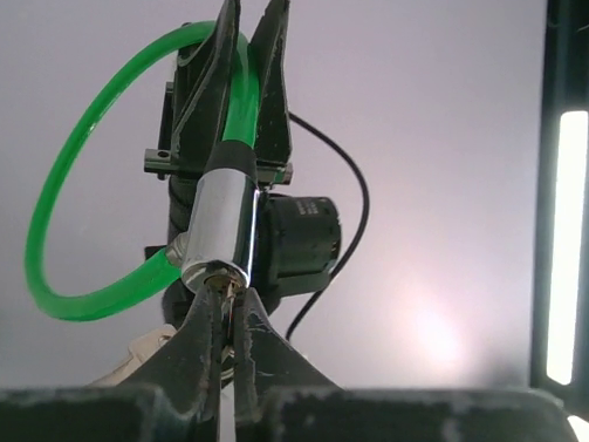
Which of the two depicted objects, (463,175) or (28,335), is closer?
(28,335)

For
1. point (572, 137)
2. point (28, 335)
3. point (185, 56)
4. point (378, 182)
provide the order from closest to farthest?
point (185, 56), point (28, 335), point (378, 182), point (572, 137)

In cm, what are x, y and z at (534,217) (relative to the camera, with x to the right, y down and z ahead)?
(42.2, -0.5, 94.6)

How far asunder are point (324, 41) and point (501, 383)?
71.7 cm

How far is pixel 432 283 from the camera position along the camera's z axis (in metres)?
0.895

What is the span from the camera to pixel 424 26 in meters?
0.797

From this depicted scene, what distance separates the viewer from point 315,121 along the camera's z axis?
29.94 inches

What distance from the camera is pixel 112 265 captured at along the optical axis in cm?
68.5

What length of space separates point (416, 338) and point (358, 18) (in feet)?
1.759

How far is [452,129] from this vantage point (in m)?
0.849

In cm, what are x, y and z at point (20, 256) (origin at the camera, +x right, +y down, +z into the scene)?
(-37.0, 4.7, 63.9)

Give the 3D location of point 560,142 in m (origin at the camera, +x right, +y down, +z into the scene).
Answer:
(1.061, -0.314, 2.165)

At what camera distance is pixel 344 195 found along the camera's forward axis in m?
0.805

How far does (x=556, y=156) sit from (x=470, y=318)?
4.947ft

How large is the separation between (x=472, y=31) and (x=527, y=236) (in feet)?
1.219

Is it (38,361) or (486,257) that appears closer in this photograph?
(38,361)

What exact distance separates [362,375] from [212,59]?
2.465 ft

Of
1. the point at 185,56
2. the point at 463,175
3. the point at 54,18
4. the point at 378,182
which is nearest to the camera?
the point at 185,56

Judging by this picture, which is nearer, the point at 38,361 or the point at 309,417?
the point at 309,417

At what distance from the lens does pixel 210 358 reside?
90mm

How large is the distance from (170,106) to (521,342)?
2.955ft

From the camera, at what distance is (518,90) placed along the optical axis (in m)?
0.882

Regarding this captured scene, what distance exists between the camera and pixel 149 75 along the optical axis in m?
0.657
